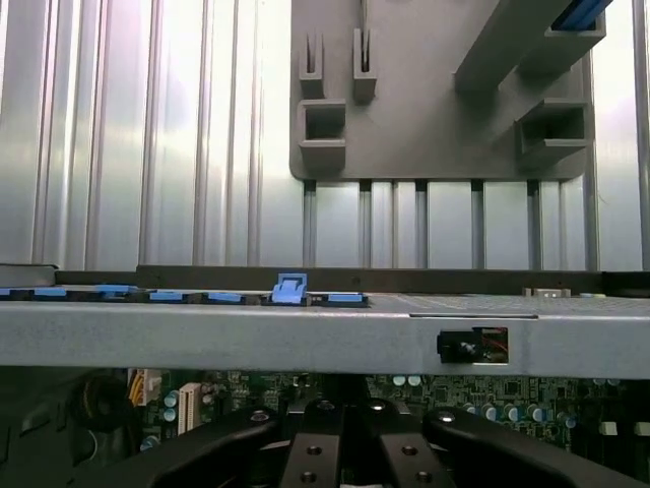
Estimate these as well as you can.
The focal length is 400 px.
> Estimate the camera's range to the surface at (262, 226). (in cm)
28.6 centimeters
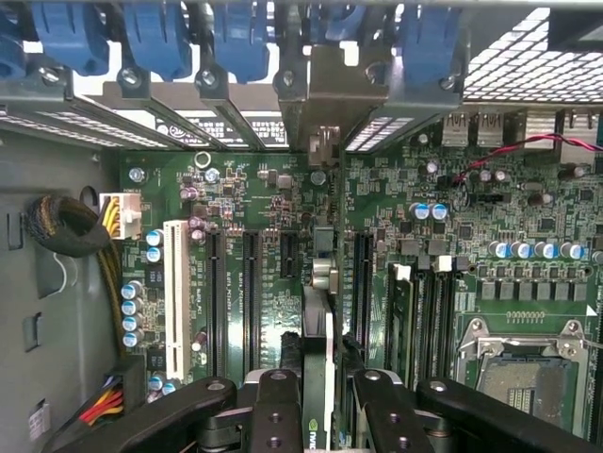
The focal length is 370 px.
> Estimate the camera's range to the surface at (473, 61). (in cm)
11.9 centimeters
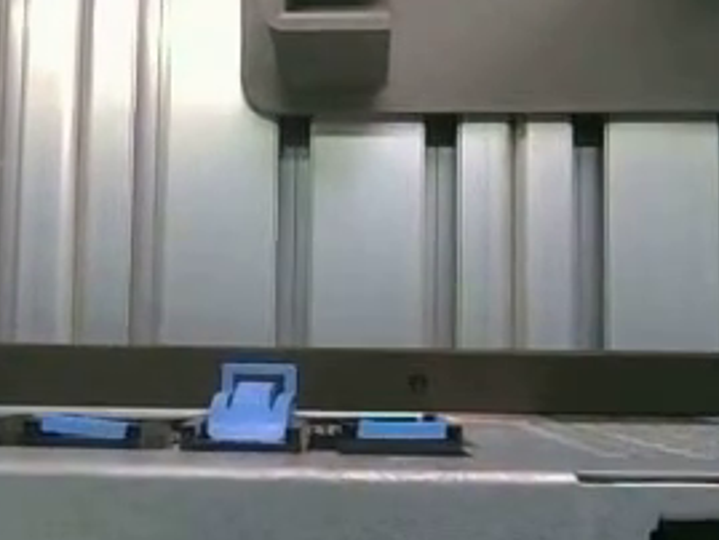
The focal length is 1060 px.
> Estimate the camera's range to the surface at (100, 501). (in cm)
11.1 centimeters
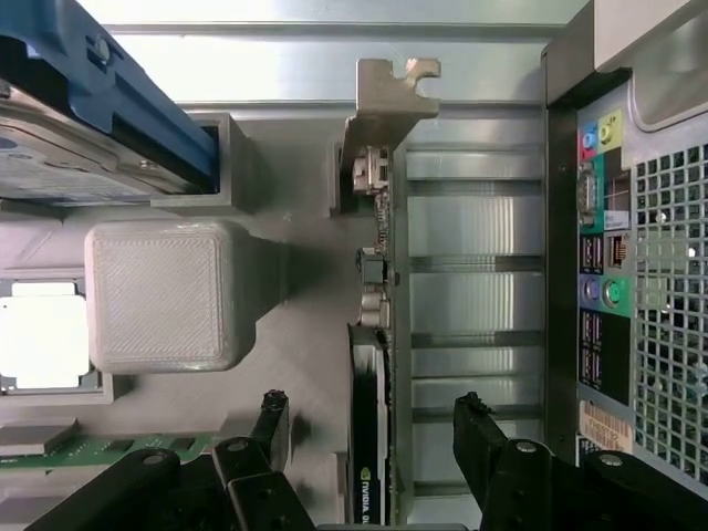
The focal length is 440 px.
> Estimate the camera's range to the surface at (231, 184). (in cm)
18.0 centimeters
